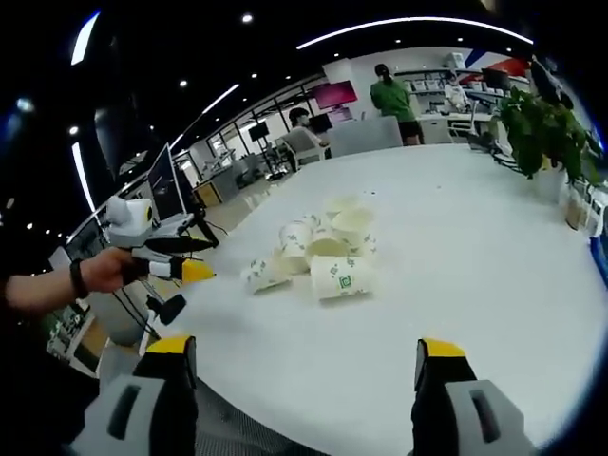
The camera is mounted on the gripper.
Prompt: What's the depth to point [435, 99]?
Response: 2890 millimeters

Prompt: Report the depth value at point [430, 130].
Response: 1860 millimeters

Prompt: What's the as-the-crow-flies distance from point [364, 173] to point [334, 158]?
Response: 444 millimeters

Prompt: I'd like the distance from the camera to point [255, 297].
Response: 383 millimeters

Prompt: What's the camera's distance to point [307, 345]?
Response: 260 millimeters

